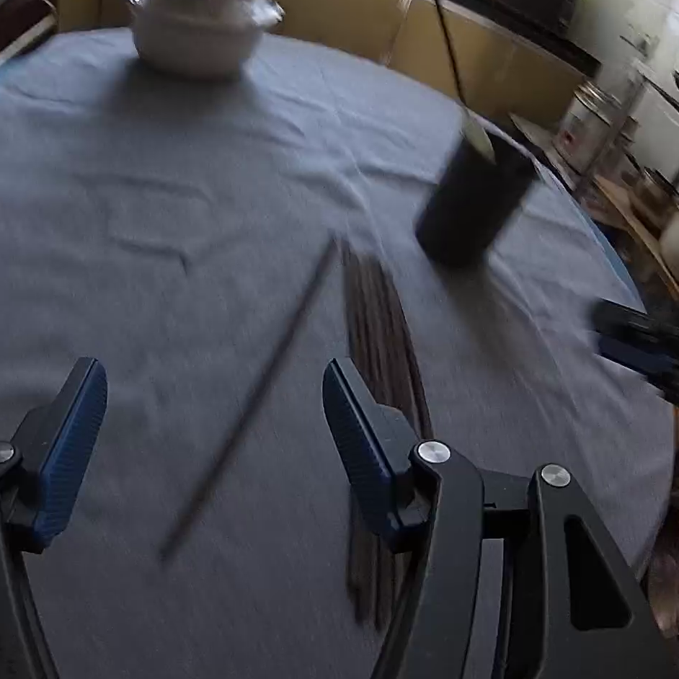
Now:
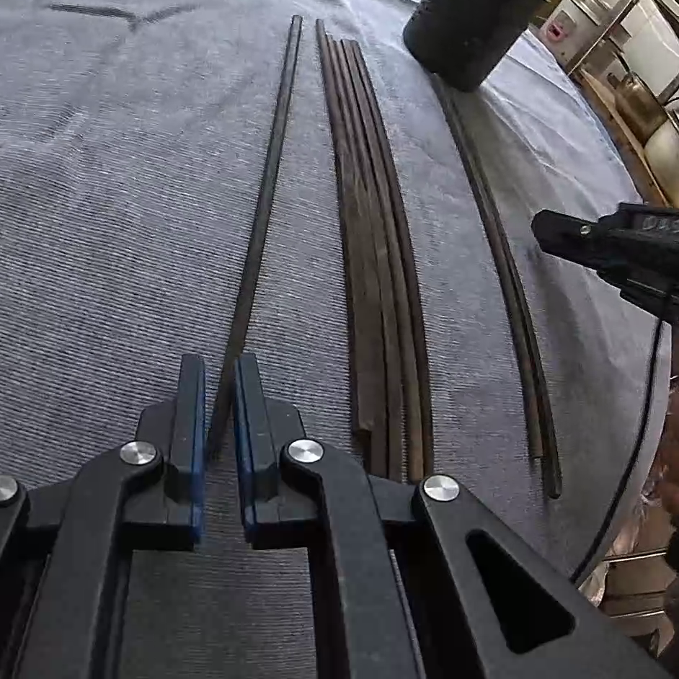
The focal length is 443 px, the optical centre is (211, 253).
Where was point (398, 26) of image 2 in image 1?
[410, 216]
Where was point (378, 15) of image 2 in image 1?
[393, 208]
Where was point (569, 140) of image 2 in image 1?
[571, 283]
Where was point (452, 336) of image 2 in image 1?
hidden
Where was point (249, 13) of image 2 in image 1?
[281, 237]
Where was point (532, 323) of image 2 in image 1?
hidden
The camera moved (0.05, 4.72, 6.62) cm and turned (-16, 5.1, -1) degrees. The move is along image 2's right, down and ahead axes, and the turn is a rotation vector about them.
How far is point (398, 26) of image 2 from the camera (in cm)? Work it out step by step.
In image 1: (410, 216)
Lens distortion: too large to triangulate
Estimated depth ≈ 29.8 cm
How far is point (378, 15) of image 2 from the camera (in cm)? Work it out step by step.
In image 1: (393, 208)
Lens distortion: too large to triangulate
Estimated depth ≈ 29.7 cm
